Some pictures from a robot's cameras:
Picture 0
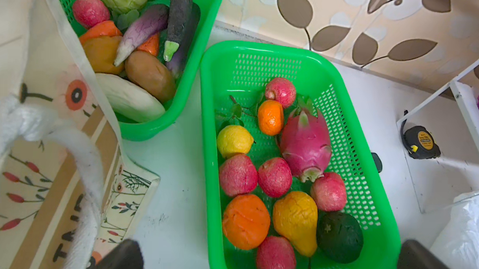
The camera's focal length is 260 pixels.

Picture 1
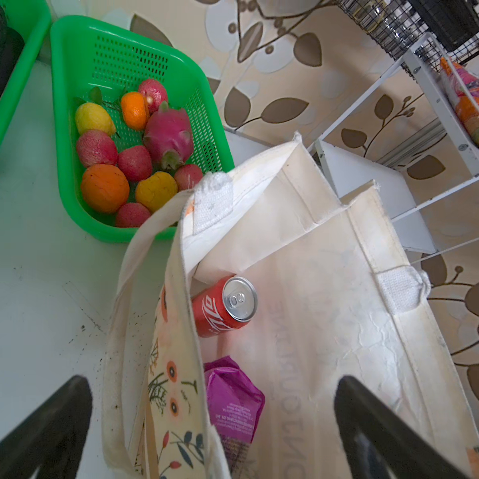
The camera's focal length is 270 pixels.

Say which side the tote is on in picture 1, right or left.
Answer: right
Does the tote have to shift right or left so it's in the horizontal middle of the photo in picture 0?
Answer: right
